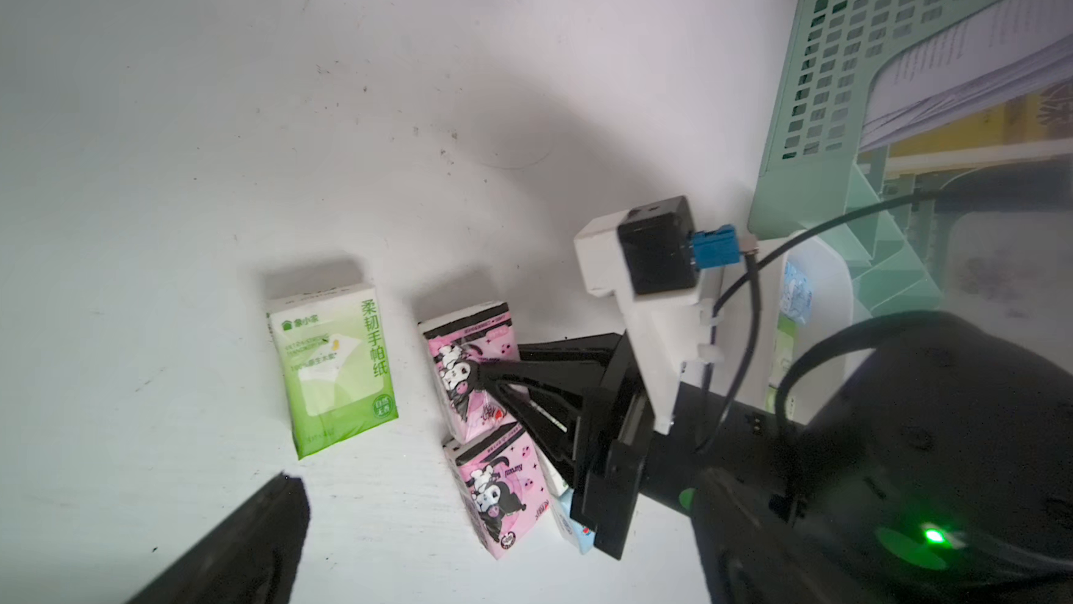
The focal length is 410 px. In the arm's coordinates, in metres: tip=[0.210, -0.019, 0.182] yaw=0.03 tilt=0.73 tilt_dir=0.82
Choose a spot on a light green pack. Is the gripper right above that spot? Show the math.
Light green pack: pixel (324, 327)
Spot straight below the gripper: (357, 367)
Error right in the image ≈ -0.016 m
Error up in the image ≈ 0.022 m
Image right, in the arm's axes = (cos(yaw), sin(yaw)) = (cos(0.03), sin(0.03)) = (1.000, 0.030)
Image up, in the arm's axes = (-sin(yaw), cos(yaw)) = (-0.030, 1.000)
Move = error right · image right + error up · image up = -0.016 · (1.000, 0.030) + 0.022 · (-0.030, 1.000) = (-0.017, 0.022) m
Goal = tip + move = (0.210, -0.019) + (-0.017, 0.022) = (0.193, 0.003) m
Length of the move = √((-0.017)² + 0.022²) = 0.028 m
Lined up (within 0.02 m)? 0.028 ≥ 0.02, so no
